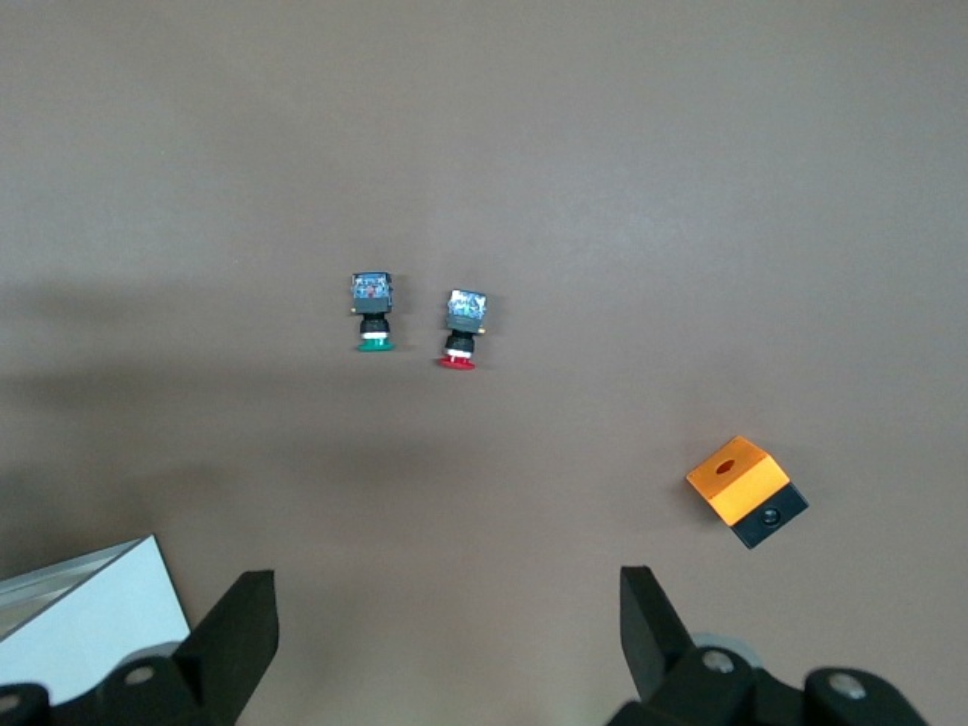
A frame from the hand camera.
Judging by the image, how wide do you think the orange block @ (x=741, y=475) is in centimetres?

That'd be about 7.1 cm.

